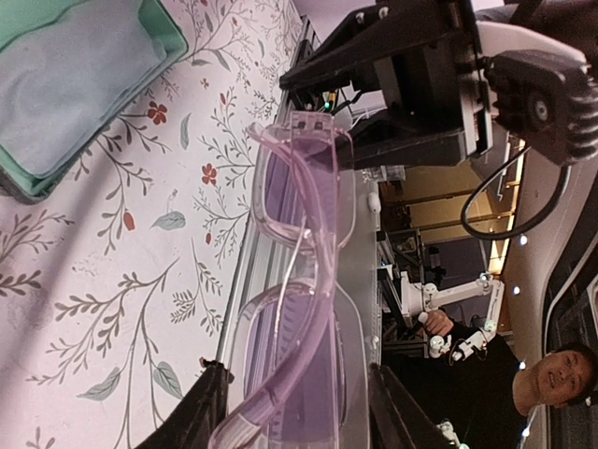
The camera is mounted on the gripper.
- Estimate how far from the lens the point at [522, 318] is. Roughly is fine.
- 386 cm
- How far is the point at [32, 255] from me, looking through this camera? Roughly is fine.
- 11 cm
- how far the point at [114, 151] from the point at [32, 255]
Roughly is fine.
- 8 cm
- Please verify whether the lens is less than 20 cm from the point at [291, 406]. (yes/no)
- yes
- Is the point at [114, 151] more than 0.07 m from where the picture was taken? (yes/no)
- yes
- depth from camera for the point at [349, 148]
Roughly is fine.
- 15 cm
